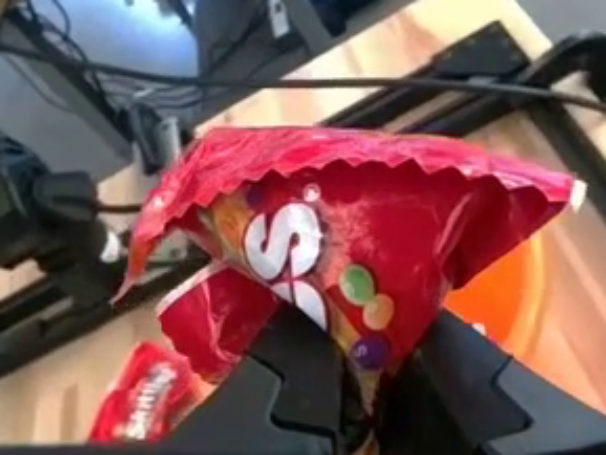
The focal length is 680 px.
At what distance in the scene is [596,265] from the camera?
15.68 inches

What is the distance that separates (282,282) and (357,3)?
2.26m

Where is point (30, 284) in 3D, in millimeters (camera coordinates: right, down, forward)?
(-254, 52, 642)

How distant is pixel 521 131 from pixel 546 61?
0.05m

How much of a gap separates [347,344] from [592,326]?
0.34m

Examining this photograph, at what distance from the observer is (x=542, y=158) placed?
0.46 meters

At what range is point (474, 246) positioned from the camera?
0.282 ft

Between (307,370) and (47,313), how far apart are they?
0.60 metres

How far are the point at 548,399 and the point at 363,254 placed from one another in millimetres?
27

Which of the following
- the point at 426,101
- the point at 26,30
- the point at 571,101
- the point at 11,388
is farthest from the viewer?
the point at 26,30

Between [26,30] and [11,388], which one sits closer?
[11,388]

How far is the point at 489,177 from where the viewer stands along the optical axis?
82mm

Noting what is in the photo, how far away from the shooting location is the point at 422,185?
0.276ft

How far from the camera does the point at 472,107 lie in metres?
0.49

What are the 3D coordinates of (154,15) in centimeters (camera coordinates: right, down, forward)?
(-59.2, -84.4, 268.1)

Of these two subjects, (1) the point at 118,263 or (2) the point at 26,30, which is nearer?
(1) the point at 118,263

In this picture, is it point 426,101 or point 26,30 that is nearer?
point 426,101

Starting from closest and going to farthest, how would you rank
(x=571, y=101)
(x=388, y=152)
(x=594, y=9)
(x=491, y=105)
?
1. (x=388, y=152)
2. (x=571, y=101)
3. (x=491, y=105)
4. (x=594, y=9)

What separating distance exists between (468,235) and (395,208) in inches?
0.40

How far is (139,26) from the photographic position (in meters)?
2.64

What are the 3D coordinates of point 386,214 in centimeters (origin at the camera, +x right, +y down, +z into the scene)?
(1.0, -0.2, 8.4)

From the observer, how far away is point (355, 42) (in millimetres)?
641

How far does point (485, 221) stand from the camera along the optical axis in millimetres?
85
